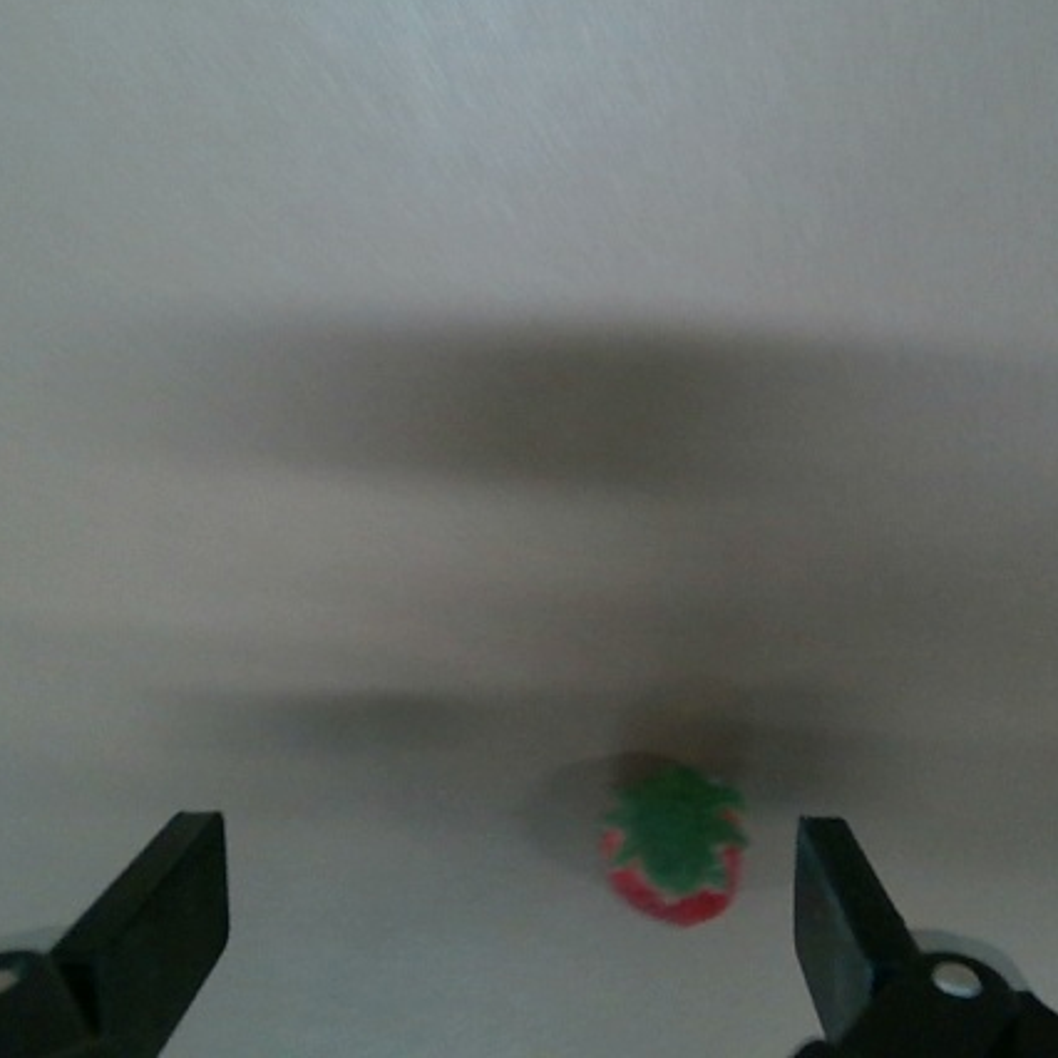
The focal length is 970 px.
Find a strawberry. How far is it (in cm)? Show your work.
Position in the image: (674, 840)
Endpoints: (643, 909), (709, 778)
Span in pixels = sqrt((709 - 643)^2 + (909 - 778)^2) = 147 px
True span: about 3.2 cm
Distance = focal length * true span / span in pixels = 970 * 3.2 / 147 = 21.1 cm
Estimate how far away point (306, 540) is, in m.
0.197
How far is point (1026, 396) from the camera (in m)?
0.190
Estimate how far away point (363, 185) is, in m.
0.179
